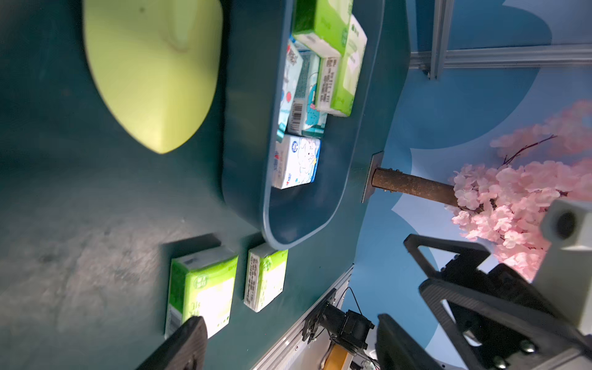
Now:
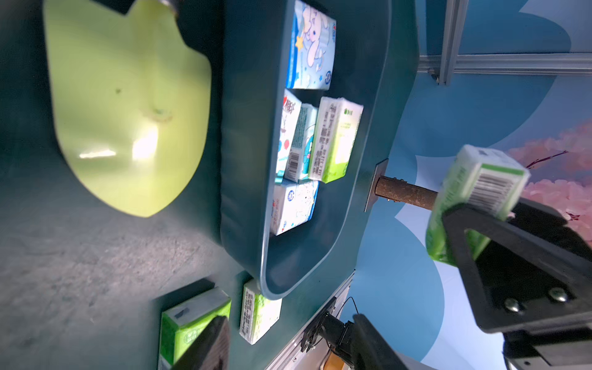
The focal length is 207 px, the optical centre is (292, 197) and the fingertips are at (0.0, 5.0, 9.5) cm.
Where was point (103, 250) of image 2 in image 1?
[119, 178]
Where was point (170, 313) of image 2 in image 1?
[180, 260]
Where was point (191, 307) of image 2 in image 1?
[200, 257]
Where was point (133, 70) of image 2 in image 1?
out of view
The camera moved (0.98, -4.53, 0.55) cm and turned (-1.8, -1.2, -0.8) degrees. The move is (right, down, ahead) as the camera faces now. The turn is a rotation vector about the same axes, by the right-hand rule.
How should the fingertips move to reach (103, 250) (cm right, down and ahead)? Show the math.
In image 1: (119, 178)
Lens distortion: small
With the camera's turn undone = (119, 178) rotated by (1.8, 1.2, 0.8) degrees = (126, 169)
Shift in y = 169 - 250 = -81 px
Pixels from centre = 169 - 197 = -28 px
Depth = (focal length · move down - pixels from centre · move ahead) / shift = (207 · (-4.53) - (-28) · 0.55) / (-81) = (-937.71 - (-15.4)) / (-81) = -922.31 / (-81) = 11.4 cm
Right of the camera ≈ -10.4 cm
Down from the camera ≈ 2.7 cm
Offset = (right, down, depth) - fingertips = (-10.4, 2.7, 11.4) - (0.0, 5.0, 9.5) = (-10.4, -2.3, 1.9) cm
Between the fingers? no
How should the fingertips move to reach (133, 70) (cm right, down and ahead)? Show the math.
In image 1: out of view, so can't triangulate
Depth ≈ 9.8 cm
Right of the camera ≈ -7.5 cm
Down from the camera ≈ -5.7 cm
Offset = (right, down, depth) - fingertips = (-7.5, -5.7, 9.8) - (0.0, 5.0, 9.5) = (-7.5, -10.7, 0.3) cm
Between the fingers? no
